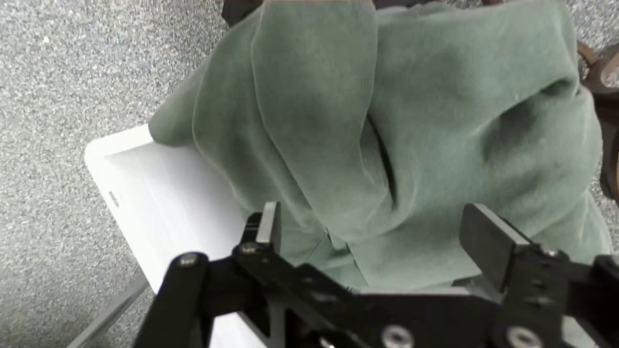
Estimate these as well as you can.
Q: Please tell me the depth of the spot at pixel <62, 225> as seen from the camera.
(A) 2.1 feet (B) 1.0 feet (C) 4.2 feet (D) 0.5 feet
A: (C)
Q: Tell me the distance from the camera to the spot at pixel <146, 243>.
(A) 1.1 feet (B) 0.5 feet
A: (A)
Q: I'd like to know how much farther the spot at pixel <40, 284> is than the spot at pixel <611, 222> from where the camera is.
(A) 1.5 feet (B) 0.7 feet
A: (A)
